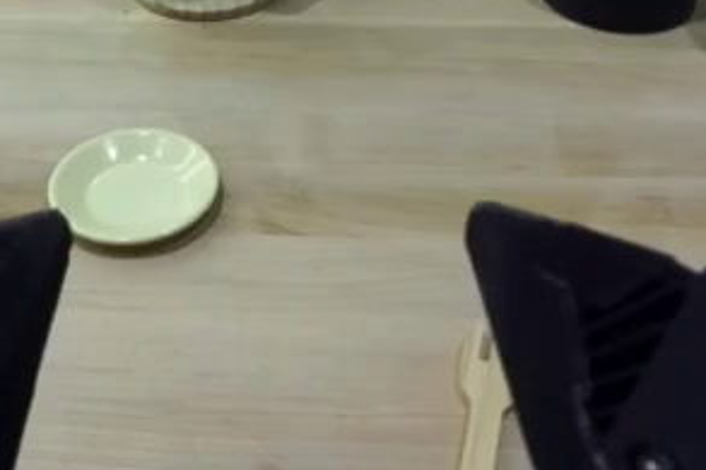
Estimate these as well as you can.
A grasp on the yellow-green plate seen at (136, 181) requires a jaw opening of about 0.079 m.
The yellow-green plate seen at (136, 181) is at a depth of 0.423 m.
